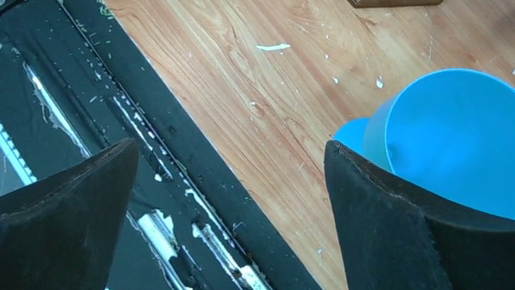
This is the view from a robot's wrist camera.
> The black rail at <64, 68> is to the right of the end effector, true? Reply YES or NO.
NO
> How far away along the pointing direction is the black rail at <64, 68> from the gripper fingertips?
approx. 18.4 centimeters
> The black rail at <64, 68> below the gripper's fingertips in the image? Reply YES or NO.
NO
